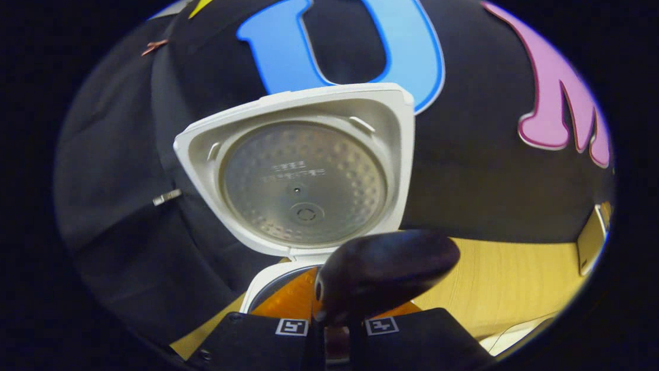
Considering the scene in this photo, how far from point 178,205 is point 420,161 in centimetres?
65.1

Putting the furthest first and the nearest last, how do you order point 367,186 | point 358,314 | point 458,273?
point 458,273, point 367,186, point 358,314

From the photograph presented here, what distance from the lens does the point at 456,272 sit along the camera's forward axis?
32.3 cm

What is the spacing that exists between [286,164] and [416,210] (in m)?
0.319

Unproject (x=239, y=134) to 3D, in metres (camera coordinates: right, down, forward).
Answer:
(-0.074, -0.048, 0.139)

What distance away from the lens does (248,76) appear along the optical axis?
9.30 inches

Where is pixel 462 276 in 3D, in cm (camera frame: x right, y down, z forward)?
(30.4, 23.5, 30.6)

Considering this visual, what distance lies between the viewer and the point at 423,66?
160mm

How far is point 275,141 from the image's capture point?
148 mm

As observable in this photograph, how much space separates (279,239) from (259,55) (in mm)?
308

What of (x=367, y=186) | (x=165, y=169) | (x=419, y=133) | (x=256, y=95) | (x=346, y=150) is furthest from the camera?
(x=165, y=169)

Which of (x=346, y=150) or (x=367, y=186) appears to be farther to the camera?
(x=367, y=186)

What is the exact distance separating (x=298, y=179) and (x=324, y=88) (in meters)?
0.094

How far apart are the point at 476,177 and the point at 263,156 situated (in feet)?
1.031

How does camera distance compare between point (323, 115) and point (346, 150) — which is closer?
point (323, 115)

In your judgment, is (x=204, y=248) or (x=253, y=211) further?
(x=204, y=248)

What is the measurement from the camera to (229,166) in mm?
161

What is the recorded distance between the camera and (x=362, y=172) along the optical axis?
17.1cm

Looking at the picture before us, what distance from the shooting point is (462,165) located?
243 millimetres

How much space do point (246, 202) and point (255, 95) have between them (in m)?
0.204

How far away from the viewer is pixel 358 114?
13.7cm

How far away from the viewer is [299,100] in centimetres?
12.2

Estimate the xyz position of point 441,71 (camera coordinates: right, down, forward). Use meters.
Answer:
(0.130, -0.152, 0.154)
